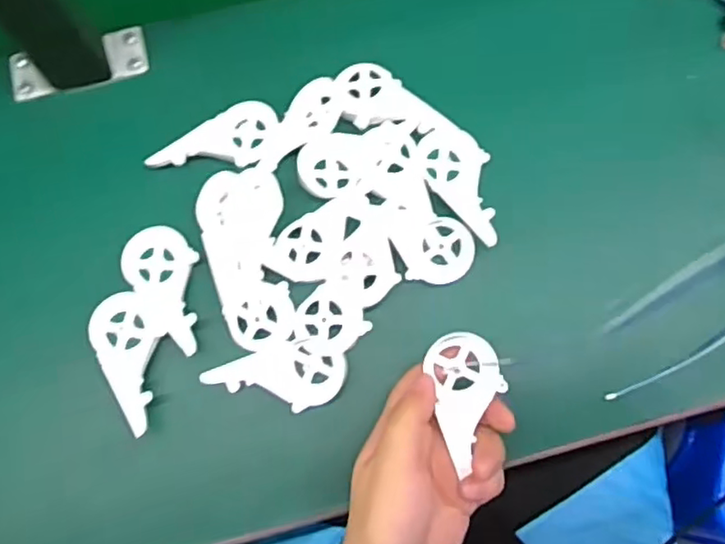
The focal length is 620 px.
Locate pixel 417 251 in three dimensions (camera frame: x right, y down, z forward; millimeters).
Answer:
(38, -14, 438)

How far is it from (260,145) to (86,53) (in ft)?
0.466

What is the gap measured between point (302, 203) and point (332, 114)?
69 millimetres

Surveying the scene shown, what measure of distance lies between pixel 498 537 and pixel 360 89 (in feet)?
1.294

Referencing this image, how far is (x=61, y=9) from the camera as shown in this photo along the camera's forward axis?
0.422 m

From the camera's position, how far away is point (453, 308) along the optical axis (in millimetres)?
431

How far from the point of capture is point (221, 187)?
0.440m

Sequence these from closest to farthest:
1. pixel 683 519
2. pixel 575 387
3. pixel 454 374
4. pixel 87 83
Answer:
pixel 454 374 < pixel 575 387 < pixel 87 83 < pixel 683 519

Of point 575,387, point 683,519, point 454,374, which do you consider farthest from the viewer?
point 683,519

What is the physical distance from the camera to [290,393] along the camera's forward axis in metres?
0.412

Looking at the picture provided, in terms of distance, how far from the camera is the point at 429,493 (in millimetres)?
347

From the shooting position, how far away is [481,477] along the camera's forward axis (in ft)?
1.164

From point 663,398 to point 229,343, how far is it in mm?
294

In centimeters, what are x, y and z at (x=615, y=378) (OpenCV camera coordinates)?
(17.1, 7.2, 42.4)

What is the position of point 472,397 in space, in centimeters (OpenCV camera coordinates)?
(6.7, 7.7, 38.2)

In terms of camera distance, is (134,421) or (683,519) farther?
(683,519)

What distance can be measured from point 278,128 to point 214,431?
0.725 feet

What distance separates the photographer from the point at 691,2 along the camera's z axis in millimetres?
498

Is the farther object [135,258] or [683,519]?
[683,519]

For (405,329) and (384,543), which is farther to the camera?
(405,329)

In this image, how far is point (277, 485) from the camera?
405 millimetres

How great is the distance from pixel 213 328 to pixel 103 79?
0.217 m

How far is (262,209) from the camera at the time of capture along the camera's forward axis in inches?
17.04
